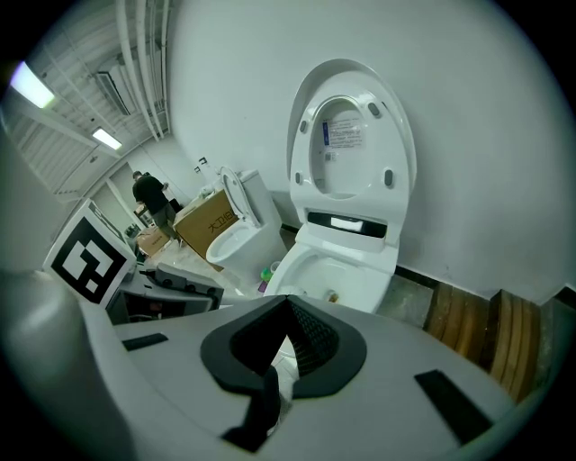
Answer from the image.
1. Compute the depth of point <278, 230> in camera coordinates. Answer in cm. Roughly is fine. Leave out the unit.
98
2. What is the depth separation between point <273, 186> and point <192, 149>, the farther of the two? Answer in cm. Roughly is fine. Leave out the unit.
116
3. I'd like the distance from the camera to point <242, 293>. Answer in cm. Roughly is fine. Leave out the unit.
101
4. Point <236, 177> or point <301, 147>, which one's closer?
point <301, 147>
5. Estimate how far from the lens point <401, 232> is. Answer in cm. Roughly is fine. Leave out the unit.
52
